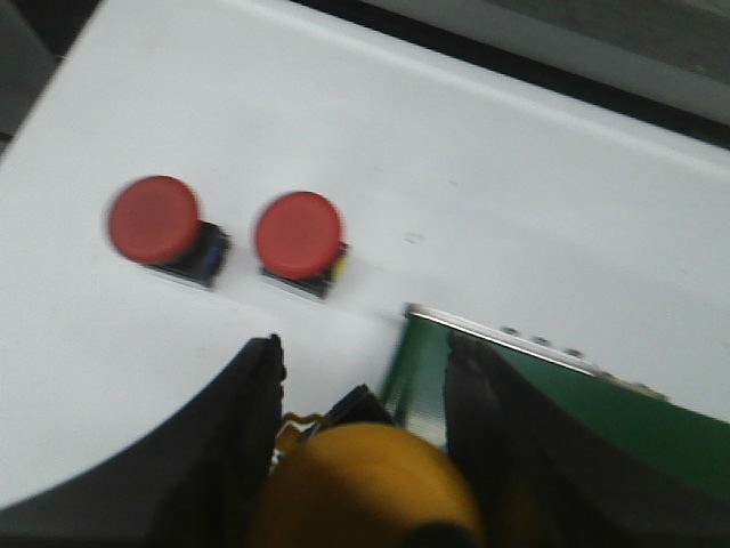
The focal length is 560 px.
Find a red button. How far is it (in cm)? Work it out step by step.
Location: (153, 216)
Endpoints: (108, 219), (197, 219)
Size in pixels = 197 - 108 = 89 px
True size ≈ 3.5 cm
Distance from the camera = focal length × true size / size in pixels = 560 × 3.5 / 89 = 22.0 cm
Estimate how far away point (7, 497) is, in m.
0.266
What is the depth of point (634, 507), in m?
0.065
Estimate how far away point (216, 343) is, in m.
0.289
